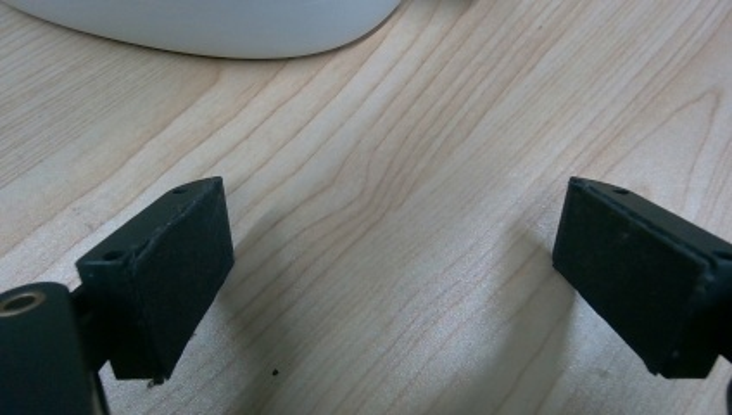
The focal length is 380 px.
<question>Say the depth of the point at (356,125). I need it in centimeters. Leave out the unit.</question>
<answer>11.5</answer>
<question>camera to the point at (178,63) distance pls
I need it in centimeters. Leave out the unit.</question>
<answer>12.4</answer>
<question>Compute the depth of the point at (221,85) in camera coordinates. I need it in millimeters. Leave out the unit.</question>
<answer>121</answer>
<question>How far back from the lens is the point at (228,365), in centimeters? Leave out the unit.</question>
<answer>8.9</answer>
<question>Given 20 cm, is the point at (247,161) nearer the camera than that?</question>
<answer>yep</answer>
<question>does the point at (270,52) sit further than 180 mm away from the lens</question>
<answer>nope</answer>
